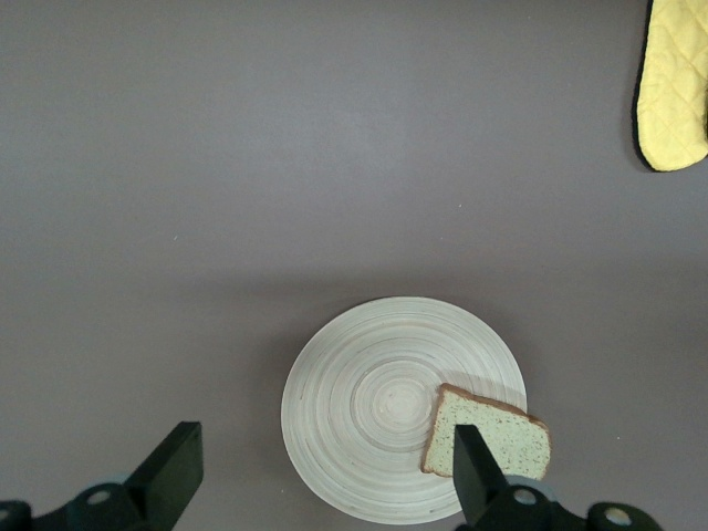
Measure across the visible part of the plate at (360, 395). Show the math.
Physical size: about 30.2 cm
Opposite edges: (331, 505), (460, 309)
Apparent size = sqrt((460 - 331)^2 + (505 - 309)^2) = 235 px
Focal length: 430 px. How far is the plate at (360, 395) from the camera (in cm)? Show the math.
Distance = focal length * physical size / apparent size = 430 * 30.2 / 235 = 55.3 cm
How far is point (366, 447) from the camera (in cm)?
55.1
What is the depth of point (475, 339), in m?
0.511
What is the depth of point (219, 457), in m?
0.563
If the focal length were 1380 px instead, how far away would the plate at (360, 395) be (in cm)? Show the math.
Distance = focal length * physical size / apparent size = 1380 * 30.2 / 235 = 177.3 cm
